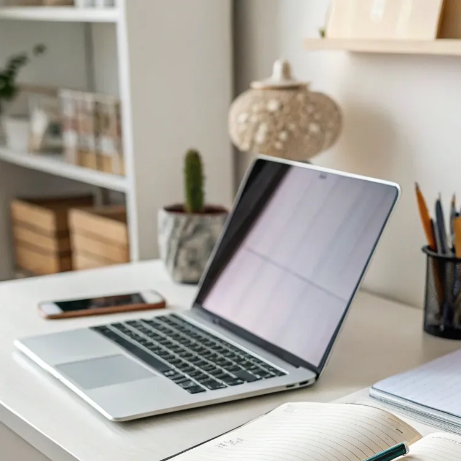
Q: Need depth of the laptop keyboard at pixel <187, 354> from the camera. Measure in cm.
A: 97.1
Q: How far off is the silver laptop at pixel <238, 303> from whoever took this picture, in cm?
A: 105.4
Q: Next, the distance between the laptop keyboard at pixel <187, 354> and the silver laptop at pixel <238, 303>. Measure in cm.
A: 10.0
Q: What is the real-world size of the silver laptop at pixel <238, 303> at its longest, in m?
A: 0.311
